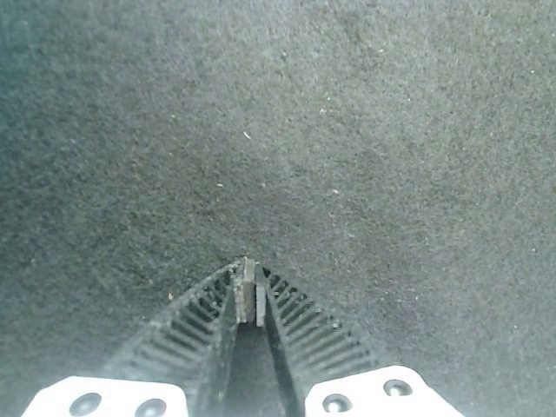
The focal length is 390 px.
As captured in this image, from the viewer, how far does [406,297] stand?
129 millimetres

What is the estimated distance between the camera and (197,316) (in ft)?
0.344

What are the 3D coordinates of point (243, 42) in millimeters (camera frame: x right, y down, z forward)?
(-9, -49, 121)

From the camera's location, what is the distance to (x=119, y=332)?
0.126m

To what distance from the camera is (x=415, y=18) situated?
127 millimetres

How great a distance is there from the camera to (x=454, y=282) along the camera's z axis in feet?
0.427

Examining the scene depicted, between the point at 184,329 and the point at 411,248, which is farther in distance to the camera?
the point at 411,248

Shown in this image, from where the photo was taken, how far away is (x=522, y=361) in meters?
0.133

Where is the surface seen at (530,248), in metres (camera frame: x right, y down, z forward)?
(0.086, 0.015, 0.132)

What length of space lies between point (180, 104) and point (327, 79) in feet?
0.153

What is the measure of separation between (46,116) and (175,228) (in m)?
0.051

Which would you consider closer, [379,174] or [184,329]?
[184,329]

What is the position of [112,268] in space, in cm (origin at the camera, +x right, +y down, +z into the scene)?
(-5.1, 2.1, 12.6)

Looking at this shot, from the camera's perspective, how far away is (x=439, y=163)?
130 mm

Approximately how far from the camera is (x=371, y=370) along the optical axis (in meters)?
0.089

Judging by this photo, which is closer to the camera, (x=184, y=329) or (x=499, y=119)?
(x=184, y=329)

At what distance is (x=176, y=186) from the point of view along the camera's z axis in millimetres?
128

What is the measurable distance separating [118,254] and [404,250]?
0.092 m

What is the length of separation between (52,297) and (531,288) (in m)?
0.155

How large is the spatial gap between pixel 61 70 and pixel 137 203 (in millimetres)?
44

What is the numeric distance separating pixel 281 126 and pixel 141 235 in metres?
0.057
